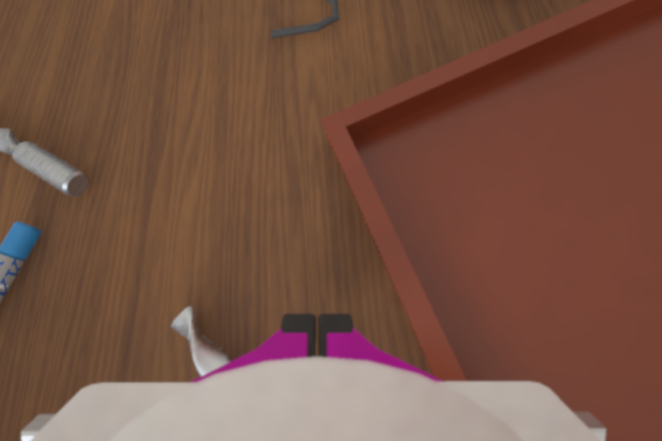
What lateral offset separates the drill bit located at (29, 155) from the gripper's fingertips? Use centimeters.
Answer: Left 13.1 centimeters
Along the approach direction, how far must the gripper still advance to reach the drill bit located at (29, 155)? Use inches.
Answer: 2.5 inches
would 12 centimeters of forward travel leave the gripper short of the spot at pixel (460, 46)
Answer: No
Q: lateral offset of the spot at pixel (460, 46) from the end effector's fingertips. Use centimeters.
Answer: Right 6.1 centimeters
